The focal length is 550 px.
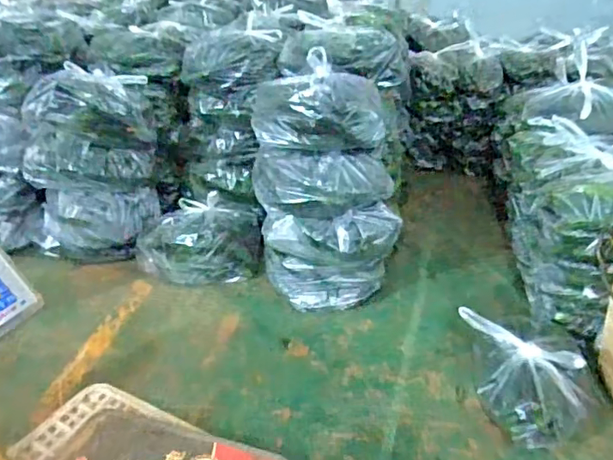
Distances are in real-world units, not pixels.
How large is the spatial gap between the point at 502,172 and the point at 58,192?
1.36 m

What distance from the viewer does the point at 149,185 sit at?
167.4 cm

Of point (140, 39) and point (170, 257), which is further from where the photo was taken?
point (140, 39)

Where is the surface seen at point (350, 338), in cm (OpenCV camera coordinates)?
(11.2, 27.4, 139.4)

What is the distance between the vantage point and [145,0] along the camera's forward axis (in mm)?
2438

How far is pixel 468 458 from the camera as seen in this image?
1.08 m

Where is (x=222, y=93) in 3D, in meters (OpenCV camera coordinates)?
(-0.253, -0.414, 1.671)

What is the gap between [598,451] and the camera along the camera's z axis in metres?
1.05

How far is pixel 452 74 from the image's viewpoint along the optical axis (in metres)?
2.08

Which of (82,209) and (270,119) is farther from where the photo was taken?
(82,209)

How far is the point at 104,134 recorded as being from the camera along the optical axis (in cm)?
155.1

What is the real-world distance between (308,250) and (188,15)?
1.39 metres

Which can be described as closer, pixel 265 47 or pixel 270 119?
pixel 270 119

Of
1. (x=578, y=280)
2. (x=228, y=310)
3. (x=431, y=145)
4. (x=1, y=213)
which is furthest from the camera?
(x=431, y=145)

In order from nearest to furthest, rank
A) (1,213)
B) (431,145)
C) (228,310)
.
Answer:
(228,310), (1,213), (431,145)

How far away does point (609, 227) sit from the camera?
120.7 centimetres

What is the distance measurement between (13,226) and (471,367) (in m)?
1.42

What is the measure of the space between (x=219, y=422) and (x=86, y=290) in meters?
0.65

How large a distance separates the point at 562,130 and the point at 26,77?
1.53m

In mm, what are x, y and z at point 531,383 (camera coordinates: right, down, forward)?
(455, 311, 1120)

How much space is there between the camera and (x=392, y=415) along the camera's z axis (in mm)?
1197

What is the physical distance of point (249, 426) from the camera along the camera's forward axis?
1182mm

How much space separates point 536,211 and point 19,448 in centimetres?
124.4
